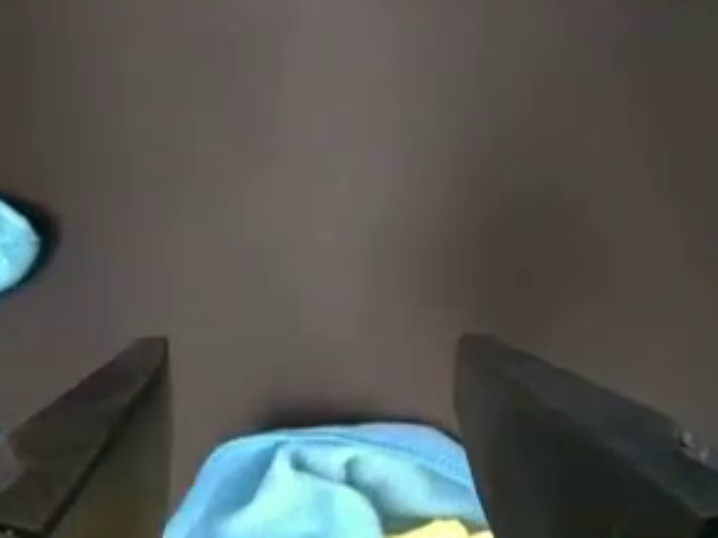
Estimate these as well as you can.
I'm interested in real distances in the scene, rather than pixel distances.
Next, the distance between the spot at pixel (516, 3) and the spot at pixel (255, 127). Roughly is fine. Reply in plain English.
Approximately 5 in.
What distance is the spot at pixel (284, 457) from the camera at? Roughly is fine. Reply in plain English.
Estimated at 12 in.
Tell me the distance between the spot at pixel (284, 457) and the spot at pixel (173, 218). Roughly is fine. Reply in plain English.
That's roughly 4 in.
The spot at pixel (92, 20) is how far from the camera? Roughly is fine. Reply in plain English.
14 in.
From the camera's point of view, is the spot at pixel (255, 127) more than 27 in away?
no
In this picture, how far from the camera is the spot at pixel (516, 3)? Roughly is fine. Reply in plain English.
Maybe 13 in.
